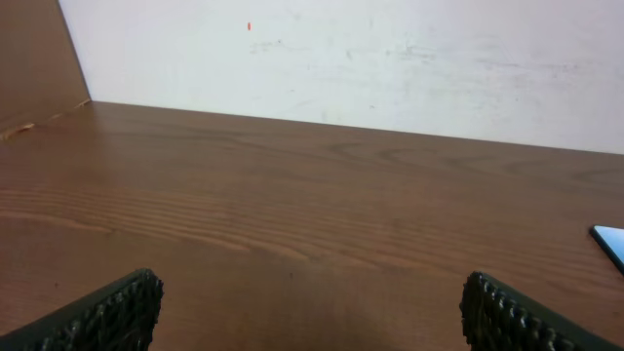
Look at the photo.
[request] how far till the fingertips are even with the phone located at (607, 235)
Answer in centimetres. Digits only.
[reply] 22.9
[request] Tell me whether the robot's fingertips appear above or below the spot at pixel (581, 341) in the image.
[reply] above
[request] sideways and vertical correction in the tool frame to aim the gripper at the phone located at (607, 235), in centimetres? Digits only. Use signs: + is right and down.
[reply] (34.4, 15.2)
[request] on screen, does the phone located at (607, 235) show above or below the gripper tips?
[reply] above
